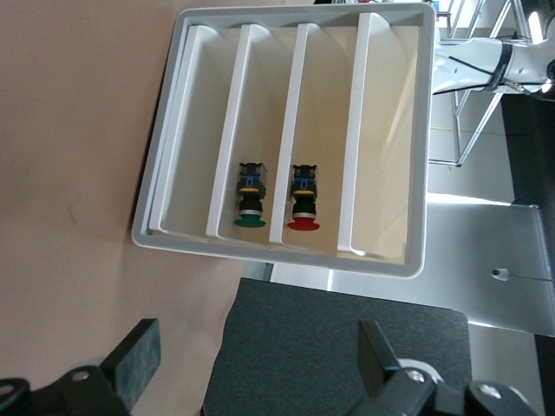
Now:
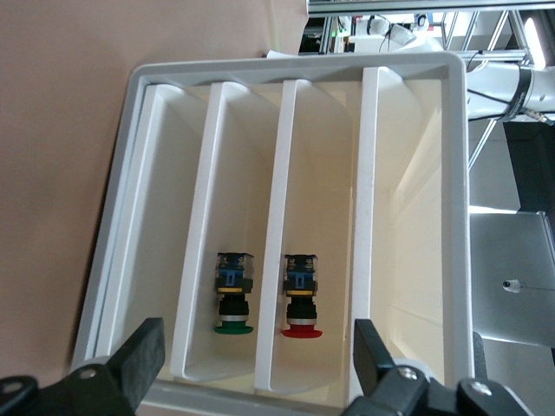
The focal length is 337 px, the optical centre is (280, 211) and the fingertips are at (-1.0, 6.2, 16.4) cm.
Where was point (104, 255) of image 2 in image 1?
[156, 154]
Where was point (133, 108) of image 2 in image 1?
[178, 45]
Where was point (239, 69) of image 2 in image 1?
[264, 13]
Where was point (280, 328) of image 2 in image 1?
[287, 222]
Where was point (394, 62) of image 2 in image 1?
[383, 10]
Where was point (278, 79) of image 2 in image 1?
[294, 23]
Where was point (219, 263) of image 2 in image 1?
[241, 170]
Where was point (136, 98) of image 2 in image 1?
[181, 36]
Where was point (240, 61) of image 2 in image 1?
[264, 8]
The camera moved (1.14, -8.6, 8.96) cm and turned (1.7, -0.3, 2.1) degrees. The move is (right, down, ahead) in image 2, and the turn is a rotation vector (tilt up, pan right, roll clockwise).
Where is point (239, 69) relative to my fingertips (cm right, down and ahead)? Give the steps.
In image 1: (264, 13)
Lens distortion: small
Corrected for the turn = (264, 13) rotated by (-1.7, 0.3, -2.1) degrees = (259, 27)
Parallax in y = 27 - 69 = -42 px
Pixels from centre = 27 - 211 = -184 px
Depth = (focal length * move down - pixels from centre * move ahead) / parallax = (337 * (-8.6) - (-184) * 8.96) / (-42) = (-2898.2 - (-1648.64)) / (-42) = -1249.56 / (-42) = 29.8 cm
Right of the camera = (x - centre x) * depth / focal length = (239 - 280) * 29.8 / 337 = -3.6 cm
Down from the camera = (y - centre y) * depth / focal length = (69 - 211) * 29.8 / 337 = -12.6 cm
From the fingertips = (right, down, depth) - fingertips = (-3.6, -12.6, 29.8) - (-1.0, 6.2, 16.4) = (-2.6, -18.8, 13.4) cm
If I closed now, would that point be between the fingertips? no
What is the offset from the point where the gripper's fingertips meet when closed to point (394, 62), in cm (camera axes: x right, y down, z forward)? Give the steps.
In image 1: (383, 10)
Lens distortion: small
Corrected for the turn = (383, 10) rotated by (-1.7, 0.3, -2.1) degrees = (376, 19)
Parallax in y = 19 - 62 = -43 px
Pixels from centre = 19 - 211 = -192 px
Depth = (focal length * move down - pixels from centre * move ahead) / parallax = (337 * (-8.6) - (-192) * 8.96) / (-43) = (-2898.2 - (-1720.32)) / (-43) = -1177.88 / (-43) = 27.4 cm
Right of the camera = (x - centre x) * depth / focal length = (394 - 280) * 27.4 / 337 = 9.3 cm
Down from the camera = (y - centre y) * depth / focal length = (62 - 211) * 27.4 / 337 = -12.1 cm
From the fingertips = (right, down, depth) - fingertips = (9.3, -12.1, 27.4) - (-1.0, 6.2, 16.4) = (10.3, -18.3, 11.0) cm
If I closed now, would that point be between the fingertips? no
